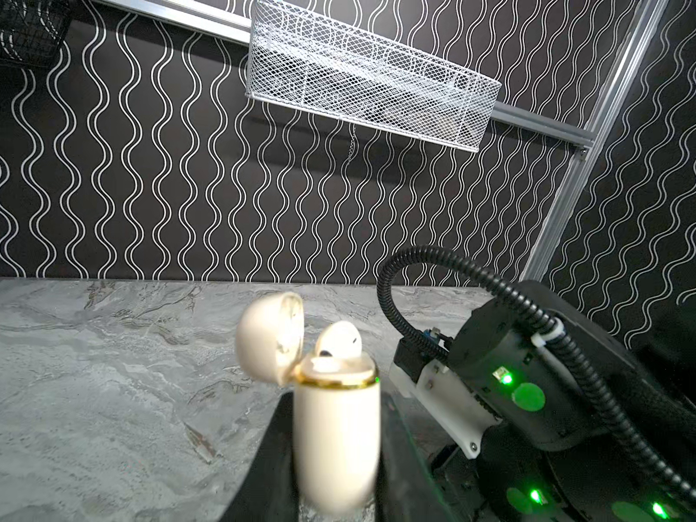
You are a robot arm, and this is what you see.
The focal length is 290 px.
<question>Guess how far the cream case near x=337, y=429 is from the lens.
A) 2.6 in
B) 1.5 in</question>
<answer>A</answer>
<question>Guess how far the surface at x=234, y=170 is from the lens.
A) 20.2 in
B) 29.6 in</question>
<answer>A</answer>
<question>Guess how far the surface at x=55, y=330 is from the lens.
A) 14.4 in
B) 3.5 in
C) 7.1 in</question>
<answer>A</answer>
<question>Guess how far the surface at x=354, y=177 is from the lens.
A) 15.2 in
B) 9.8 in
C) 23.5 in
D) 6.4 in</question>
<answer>C</answer>
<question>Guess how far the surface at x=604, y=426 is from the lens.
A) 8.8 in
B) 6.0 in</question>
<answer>B</answer>
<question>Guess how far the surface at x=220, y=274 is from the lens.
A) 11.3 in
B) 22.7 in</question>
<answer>B</answer>
